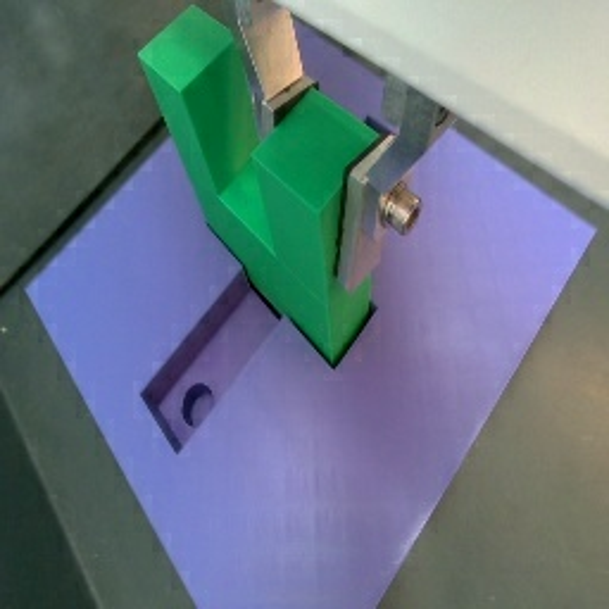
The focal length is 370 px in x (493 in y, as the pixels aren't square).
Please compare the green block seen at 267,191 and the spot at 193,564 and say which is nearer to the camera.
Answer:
green block seen at 267,191
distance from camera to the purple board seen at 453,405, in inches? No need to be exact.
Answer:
7
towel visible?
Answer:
no
